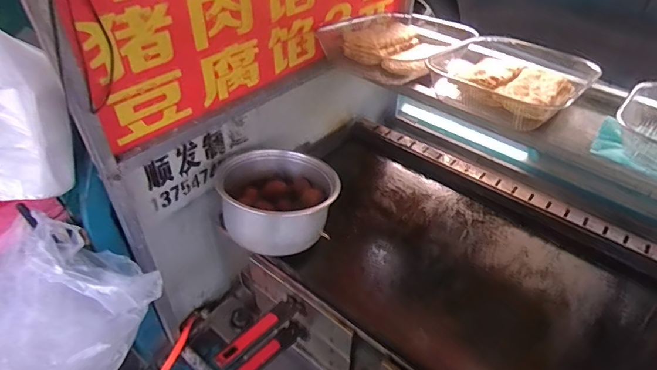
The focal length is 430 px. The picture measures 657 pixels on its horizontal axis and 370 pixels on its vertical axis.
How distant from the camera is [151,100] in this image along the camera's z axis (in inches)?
28.99

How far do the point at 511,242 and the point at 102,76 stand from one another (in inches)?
33.22

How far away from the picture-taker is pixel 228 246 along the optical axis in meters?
1.100

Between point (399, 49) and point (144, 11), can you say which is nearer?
point (144, 11)

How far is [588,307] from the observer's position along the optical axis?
0.807 metres

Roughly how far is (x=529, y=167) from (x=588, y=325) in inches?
21.38

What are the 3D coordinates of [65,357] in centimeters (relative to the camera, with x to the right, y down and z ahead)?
(-37.0, 24.2, 60.5)

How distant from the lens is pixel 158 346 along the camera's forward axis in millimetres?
1063

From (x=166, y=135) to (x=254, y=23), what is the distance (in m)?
0.273

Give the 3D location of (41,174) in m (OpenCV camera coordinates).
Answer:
(-0.427, -0.016, 0.641)

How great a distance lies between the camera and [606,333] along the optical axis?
76.6 centimetres

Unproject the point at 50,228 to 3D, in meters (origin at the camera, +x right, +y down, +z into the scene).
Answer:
(-0.486, 0.075, 0.752)

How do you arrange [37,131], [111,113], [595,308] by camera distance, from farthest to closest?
[595,308], [111,113], [37,131]

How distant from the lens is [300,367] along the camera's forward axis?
3.442ft

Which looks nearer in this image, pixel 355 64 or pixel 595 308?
pixel 595 308

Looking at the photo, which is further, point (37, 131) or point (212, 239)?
point (212, 239)

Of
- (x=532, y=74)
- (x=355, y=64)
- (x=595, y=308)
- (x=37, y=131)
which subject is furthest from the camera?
(x=355, y=64)

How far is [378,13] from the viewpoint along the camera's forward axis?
1.130m

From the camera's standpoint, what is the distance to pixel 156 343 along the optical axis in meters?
1.054

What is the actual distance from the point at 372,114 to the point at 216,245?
2.070 ft

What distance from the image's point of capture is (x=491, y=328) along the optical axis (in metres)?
0.773

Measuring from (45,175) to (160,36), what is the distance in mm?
278

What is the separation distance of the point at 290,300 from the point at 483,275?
0.387 meters
